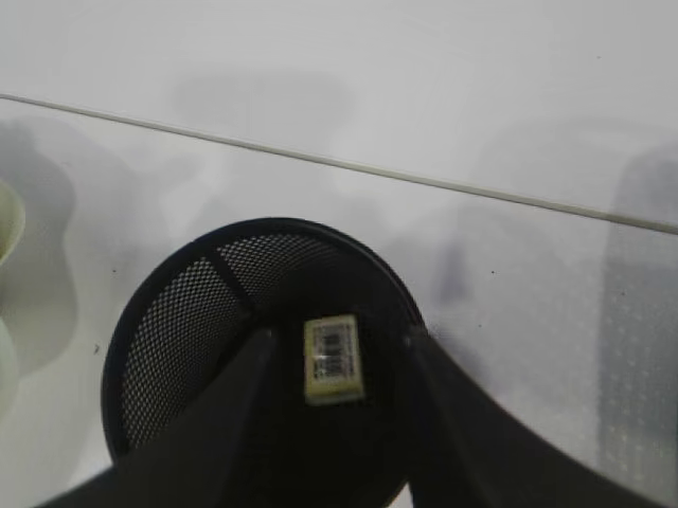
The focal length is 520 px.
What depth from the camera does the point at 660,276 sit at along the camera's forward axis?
0.795 feet

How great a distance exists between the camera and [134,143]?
27.5cm

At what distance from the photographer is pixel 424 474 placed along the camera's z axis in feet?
0.30

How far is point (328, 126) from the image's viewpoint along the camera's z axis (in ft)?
0.91

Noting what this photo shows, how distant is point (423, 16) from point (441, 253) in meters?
0.14

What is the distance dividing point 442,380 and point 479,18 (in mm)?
263

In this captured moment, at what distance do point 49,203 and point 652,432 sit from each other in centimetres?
29.6

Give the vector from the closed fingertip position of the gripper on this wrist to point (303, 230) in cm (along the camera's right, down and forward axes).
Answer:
(-1.0, -2.6, 2.7)

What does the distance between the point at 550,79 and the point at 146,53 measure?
224 mm

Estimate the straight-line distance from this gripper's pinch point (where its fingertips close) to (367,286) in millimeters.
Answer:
36

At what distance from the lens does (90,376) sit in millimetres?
231

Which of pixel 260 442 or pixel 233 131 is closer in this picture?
pixel 260 442

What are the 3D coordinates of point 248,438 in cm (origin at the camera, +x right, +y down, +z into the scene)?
(-1.5, 3.2, 8.2)

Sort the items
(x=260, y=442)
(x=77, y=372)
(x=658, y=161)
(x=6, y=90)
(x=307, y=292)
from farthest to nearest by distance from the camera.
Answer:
(x=6, y=90)
(x=658, y=161)
(x=77, y=372)
(x=307, y=292)
(x=260, y=442)

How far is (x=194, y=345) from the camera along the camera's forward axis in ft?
0.60

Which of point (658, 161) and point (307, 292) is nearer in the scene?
point (307, 292)

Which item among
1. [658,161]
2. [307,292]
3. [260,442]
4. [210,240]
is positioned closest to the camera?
[260,442]

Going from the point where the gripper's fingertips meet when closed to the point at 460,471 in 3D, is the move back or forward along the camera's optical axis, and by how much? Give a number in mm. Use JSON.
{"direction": "back", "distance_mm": 53}

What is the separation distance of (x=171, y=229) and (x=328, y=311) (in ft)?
0.31

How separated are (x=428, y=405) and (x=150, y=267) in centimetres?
19.3

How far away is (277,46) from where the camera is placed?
0.974ft

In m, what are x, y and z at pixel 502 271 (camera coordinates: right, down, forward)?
(0.076, 0.018, 0.245)

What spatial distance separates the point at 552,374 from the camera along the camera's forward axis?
22.8 centimetres

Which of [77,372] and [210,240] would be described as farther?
[77,372]

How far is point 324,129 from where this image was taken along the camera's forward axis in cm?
27.7

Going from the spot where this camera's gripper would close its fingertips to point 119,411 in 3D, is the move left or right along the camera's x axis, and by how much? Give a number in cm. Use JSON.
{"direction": "left", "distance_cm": 5.4}

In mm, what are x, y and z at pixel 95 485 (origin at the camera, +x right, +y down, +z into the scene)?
(-30, 31, 64)
